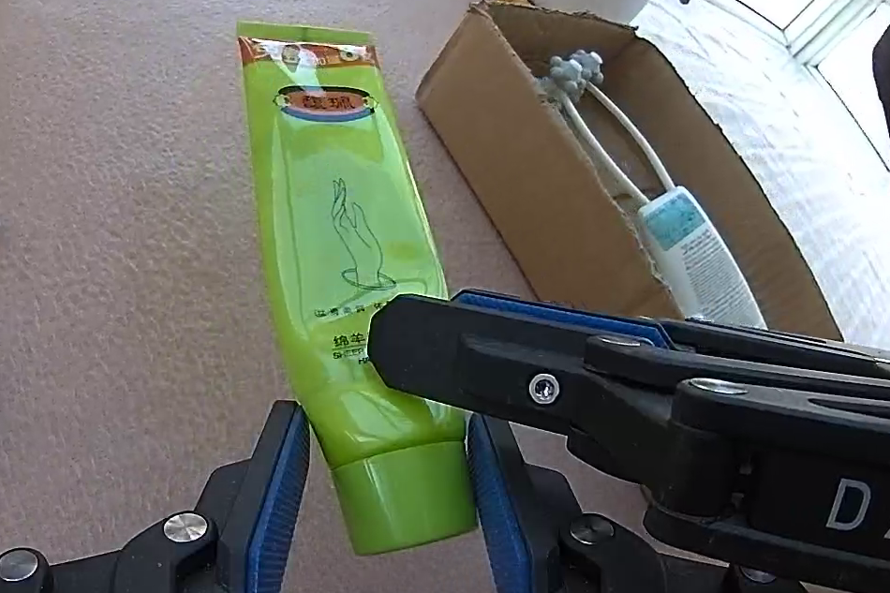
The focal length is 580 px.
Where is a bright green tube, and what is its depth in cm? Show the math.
Position in the image: (339, 207)
Endpoints: (267, 297), (441, 262)
Size in the image = √((441 − 267)² + (297 − 262)²) = 177 px
Real size ≈ 4.4 cm
Distance from the camera = focal length × real size ÷ size in the image = 580 × 4.4 ÷ 177 = 14.4 cm
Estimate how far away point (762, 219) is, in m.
0.302
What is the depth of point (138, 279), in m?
0.179
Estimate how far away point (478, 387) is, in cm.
9.1
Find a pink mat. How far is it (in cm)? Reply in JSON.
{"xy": [86, 76], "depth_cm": 21.0}
